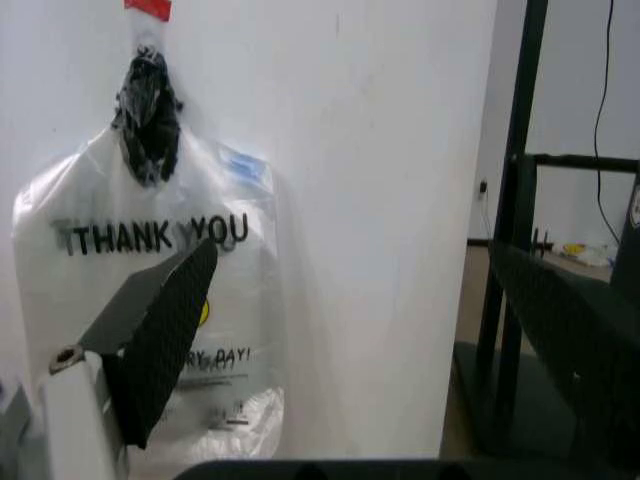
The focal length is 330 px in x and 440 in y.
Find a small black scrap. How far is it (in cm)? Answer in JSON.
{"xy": [147, 109], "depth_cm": 42.1}
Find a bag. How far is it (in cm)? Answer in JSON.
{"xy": [127, 202], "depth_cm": 44.1}
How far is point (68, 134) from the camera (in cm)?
44.0
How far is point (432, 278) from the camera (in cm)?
55.3
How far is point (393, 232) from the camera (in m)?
0.53
